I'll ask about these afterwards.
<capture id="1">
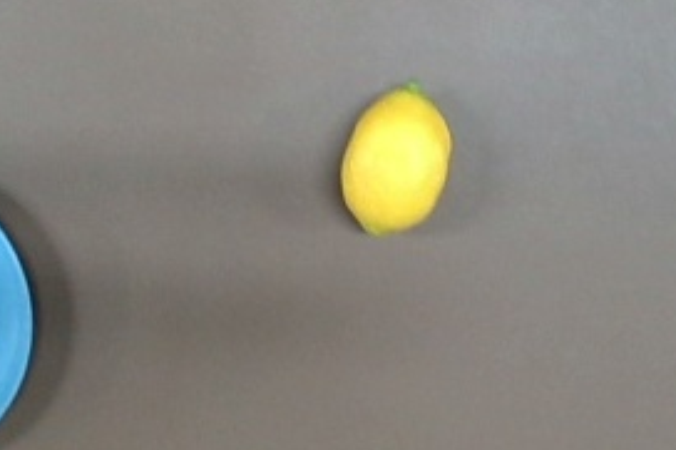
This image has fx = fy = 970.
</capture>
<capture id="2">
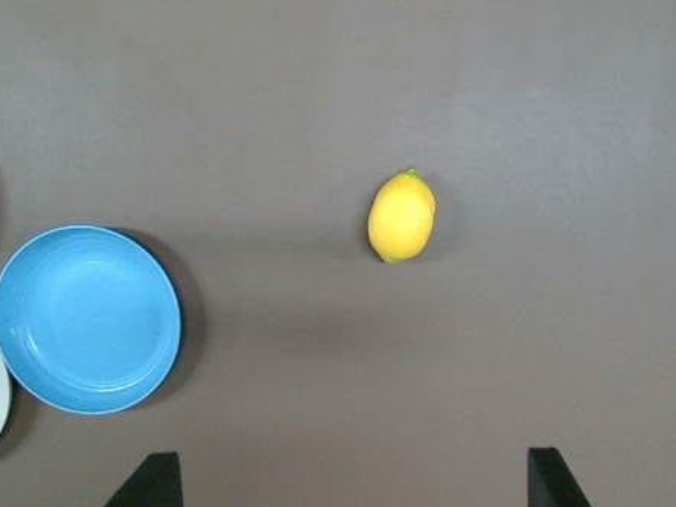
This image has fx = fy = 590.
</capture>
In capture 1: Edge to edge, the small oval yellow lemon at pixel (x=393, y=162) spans six centimetres.
